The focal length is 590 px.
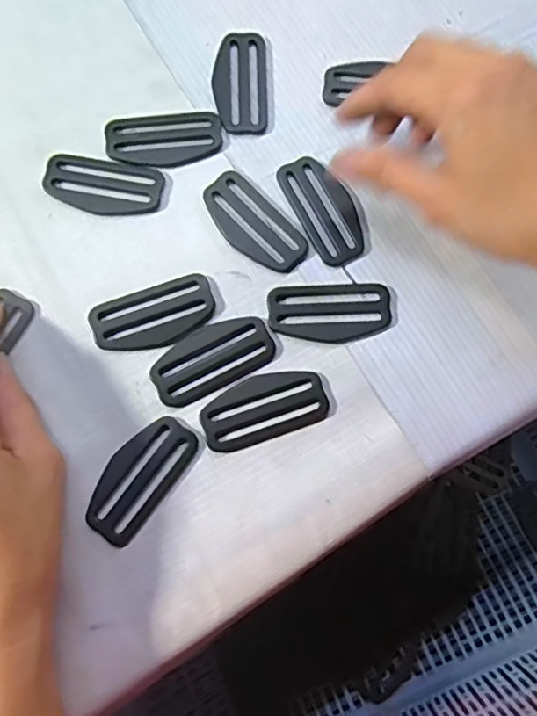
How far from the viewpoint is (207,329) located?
286mm

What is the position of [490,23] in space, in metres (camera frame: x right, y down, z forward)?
(0.124, -0.186, 0.327)

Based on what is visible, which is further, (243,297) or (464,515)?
(464,515)

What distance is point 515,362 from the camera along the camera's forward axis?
287 millimetres

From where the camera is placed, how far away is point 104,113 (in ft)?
1.02

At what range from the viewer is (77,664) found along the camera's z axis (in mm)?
255

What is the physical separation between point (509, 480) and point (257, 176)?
30.2 cm

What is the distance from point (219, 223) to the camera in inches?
11.70

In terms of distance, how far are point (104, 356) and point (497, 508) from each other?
318 mm

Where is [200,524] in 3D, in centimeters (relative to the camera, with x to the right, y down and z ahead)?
(-3.1, 7.6, 26.9)

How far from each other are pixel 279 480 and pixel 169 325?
0.09 m

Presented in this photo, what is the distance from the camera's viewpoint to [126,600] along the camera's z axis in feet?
0.86

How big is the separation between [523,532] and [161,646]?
0.29m

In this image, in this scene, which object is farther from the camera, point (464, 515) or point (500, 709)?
point (464, 515)

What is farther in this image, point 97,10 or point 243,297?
point 97,10

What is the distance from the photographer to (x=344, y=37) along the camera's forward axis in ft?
1.06

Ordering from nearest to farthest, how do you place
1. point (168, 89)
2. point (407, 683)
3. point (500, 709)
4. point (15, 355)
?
point (15, 355)
point (168, 89)
point (500, 709)
point (407, 683)

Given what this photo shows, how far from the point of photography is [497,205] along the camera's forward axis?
22.5 cm

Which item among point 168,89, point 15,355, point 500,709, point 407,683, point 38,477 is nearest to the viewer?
point 38,477

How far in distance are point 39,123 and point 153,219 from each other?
0.08m

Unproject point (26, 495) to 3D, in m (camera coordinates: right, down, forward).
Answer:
(-0.096, 0.054, 0.234)

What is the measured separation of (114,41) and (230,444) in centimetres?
23.1

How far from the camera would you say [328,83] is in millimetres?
313
